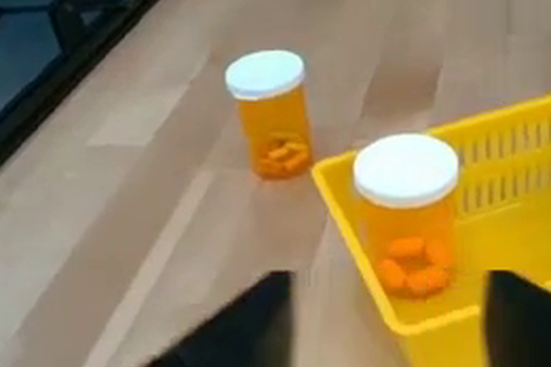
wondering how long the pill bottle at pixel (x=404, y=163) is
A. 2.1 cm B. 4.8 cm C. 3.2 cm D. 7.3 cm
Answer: D. 7.3 cm
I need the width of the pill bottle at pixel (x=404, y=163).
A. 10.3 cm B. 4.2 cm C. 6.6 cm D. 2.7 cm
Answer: B. 4.2 cm
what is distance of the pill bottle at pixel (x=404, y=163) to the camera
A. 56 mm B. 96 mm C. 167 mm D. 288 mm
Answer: D. 288 mm
